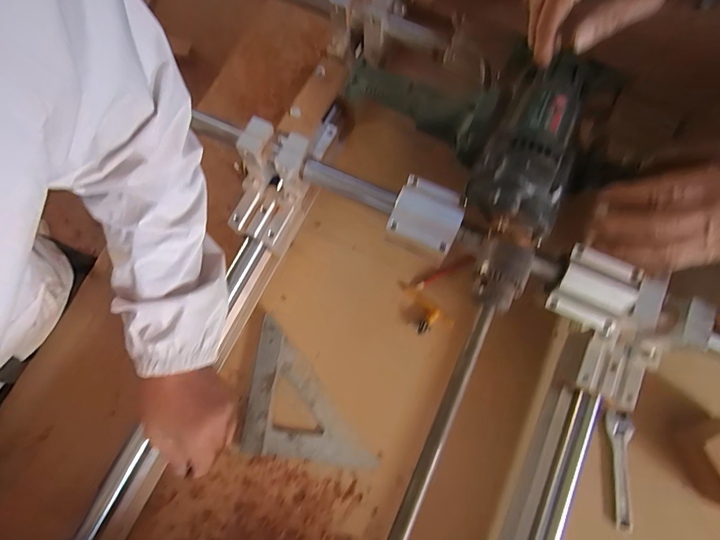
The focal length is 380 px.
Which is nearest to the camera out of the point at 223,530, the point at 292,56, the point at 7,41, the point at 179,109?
the point at 7,41

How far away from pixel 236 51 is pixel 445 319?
54.6 cm

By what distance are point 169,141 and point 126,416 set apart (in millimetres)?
392

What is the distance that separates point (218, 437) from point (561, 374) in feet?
1.319

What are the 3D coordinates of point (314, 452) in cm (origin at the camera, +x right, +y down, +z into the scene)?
(-5.8, 23.2, 48.0)

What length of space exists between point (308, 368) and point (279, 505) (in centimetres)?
16.9

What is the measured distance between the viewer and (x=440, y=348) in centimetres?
52.7

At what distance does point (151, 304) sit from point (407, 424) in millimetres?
345

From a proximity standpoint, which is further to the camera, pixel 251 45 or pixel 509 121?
pixel 251 45

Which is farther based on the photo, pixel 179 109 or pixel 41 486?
pixel 41 486

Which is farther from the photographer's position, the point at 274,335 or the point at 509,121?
the point at 274,335

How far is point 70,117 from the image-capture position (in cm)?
20.0

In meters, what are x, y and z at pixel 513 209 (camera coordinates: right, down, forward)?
(0.145, -0.057, 0.357)

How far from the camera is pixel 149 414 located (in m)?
0.382

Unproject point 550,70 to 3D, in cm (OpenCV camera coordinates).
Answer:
(19.3, -20.2, 38.3)

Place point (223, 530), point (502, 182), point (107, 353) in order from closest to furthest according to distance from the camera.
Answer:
point (502, 182) → point (223, 530) → point (107, 353)

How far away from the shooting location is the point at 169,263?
1.221 feet

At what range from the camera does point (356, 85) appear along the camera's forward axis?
1.363 feet

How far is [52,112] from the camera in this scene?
0.626 feet

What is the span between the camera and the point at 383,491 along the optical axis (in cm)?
47.1

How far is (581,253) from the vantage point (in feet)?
1.289

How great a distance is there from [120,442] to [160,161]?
39.4 cm

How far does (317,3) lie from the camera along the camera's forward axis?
1.605 feet
